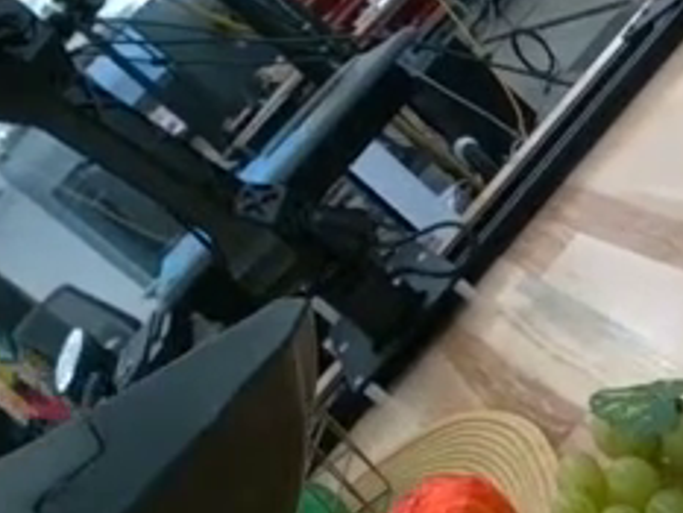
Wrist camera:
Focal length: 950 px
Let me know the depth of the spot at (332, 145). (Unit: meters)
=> about 1.213 meters
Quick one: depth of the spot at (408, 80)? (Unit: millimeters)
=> about 1228 millimeters
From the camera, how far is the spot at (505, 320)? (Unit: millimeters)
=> about 667 millimeters
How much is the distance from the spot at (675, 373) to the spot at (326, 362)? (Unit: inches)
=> about 17.2 inches
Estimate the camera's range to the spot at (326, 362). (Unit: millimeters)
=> about 846 millimeters
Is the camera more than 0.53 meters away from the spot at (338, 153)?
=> yes
